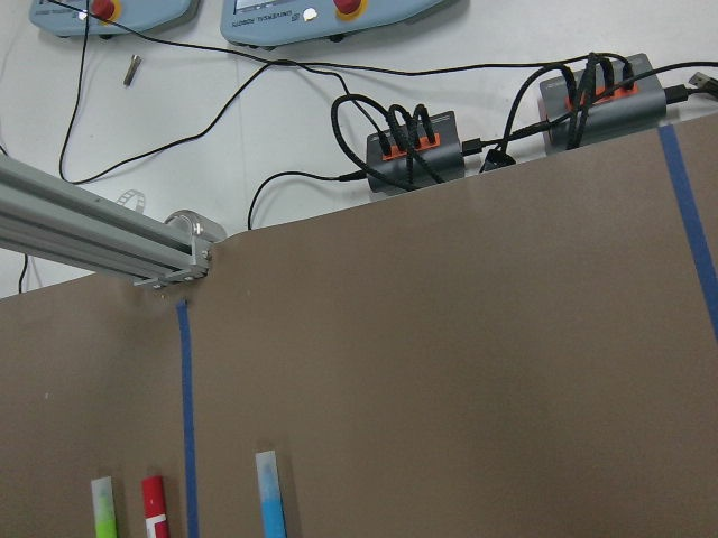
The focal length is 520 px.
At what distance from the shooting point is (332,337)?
412 millimetres

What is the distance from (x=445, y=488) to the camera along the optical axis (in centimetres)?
36.0

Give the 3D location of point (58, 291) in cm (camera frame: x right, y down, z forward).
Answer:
(-30.2, 2.5, 51.9)

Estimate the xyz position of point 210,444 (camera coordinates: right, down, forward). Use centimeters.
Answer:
(-12.3, 14.7, 42.8)

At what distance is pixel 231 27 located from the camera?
618 millimetres

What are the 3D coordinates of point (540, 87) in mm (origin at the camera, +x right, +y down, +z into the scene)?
(171, -170, 489)

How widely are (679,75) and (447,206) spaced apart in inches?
10.22

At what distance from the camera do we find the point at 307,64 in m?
0.606

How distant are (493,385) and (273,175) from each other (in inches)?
13.75

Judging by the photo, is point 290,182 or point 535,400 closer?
point 535,400

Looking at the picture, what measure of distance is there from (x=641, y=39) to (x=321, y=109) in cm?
32.7

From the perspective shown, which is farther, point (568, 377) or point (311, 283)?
point (311, 283)

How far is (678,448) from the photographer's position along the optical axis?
0.320m

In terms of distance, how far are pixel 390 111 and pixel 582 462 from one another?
1.013 feet

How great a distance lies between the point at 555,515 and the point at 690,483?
8.3 cm

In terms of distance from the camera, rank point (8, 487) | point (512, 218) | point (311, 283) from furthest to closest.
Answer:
point (8, 487) → point (311, 283) → point (512, 218)

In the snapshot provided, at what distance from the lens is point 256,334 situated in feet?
1.429

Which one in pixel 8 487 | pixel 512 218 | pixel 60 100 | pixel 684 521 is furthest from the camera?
pixel 60 100

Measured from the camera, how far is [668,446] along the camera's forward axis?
1.057 ft

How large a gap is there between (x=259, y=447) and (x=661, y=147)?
1.223ft

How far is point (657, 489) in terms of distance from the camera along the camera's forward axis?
12.56 inches

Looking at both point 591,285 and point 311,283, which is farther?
point 311,283

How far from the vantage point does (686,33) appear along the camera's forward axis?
47.3 centimetres
